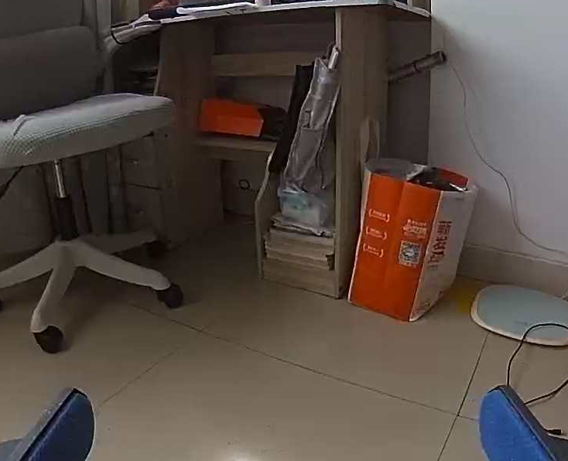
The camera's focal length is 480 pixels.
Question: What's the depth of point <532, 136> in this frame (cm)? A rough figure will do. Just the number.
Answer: 105

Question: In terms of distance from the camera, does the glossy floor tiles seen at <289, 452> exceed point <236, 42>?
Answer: nope

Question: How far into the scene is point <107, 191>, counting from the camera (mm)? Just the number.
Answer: 1454

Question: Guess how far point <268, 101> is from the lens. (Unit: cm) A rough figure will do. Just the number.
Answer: 147

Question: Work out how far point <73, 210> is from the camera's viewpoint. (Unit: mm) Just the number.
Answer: 1156

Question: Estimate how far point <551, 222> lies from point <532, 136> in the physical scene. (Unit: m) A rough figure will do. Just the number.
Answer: 0.22

